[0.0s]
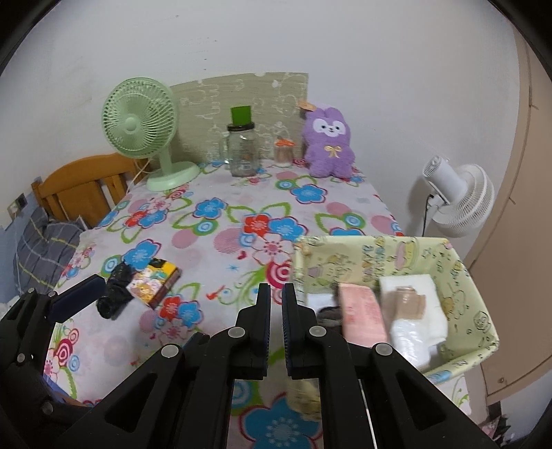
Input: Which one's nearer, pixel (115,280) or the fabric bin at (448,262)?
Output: The fabric bin at (448,262)
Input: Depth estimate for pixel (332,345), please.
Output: 6.9 centimetres
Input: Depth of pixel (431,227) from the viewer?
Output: 77.2 centimetres
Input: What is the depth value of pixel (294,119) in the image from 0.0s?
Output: 57.7 centimetres
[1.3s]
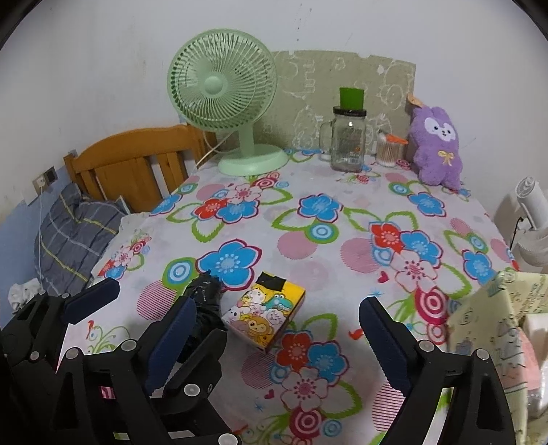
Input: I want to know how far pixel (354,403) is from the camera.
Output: 13.4 centimetres
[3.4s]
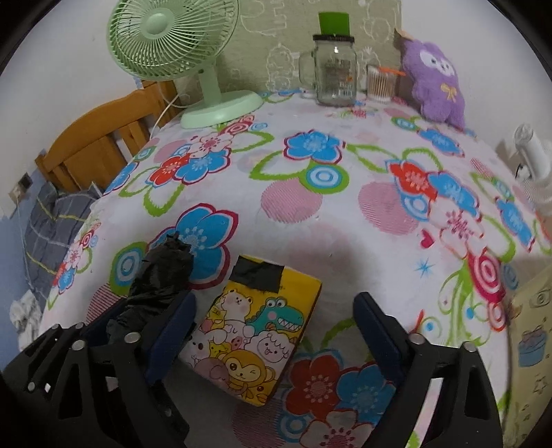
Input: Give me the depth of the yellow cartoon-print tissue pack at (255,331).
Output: 9.6 centimetres
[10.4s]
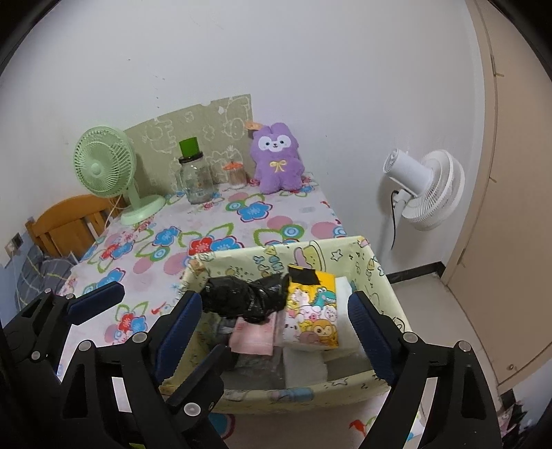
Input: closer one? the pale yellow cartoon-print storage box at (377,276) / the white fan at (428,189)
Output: The pale yellow cartoon-print storage box
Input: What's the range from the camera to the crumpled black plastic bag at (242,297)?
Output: 18.7 centimetres
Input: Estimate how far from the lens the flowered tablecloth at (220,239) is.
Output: 42.6 centimetres
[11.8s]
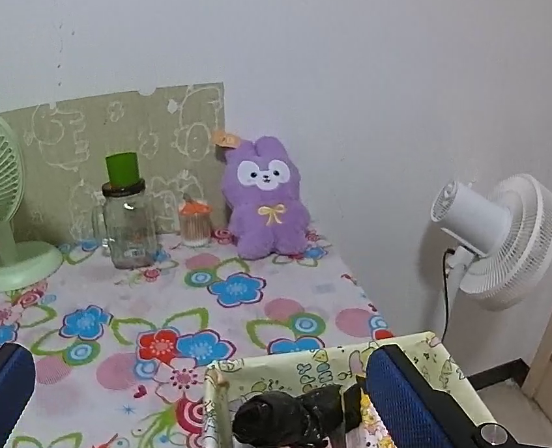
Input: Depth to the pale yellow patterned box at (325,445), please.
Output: 25.6 centimetres
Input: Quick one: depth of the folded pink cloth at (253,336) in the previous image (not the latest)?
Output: 18.0 centimetres
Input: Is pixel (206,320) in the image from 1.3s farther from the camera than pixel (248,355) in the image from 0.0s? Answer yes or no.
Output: Yes
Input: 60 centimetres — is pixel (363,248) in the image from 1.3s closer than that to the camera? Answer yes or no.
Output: Yes
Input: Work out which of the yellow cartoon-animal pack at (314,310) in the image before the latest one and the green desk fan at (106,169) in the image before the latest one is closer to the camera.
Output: The yellow cartoon-animal pack
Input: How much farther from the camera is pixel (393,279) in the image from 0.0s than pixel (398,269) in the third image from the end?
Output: 8.6 centimetres
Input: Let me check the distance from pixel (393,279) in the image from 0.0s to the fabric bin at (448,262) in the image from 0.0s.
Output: 7.6 centimetres
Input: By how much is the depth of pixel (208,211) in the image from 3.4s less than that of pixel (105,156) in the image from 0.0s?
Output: 39.1 centimetres
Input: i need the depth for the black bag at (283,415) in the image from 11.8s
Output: 24.3 centimetres
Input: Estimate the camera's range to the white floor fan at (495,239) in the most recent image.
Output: 71.4 centimetres
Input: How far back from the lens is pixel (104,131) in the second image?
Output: 68.2 centimetres
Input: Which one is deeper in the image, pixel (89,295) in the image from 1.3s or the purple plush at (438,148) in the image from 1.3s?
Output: The purple plush at (438,148) in the image from 1.3s
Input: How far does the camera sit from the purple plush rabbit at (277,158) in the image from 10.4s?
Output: 54.4 centimetres
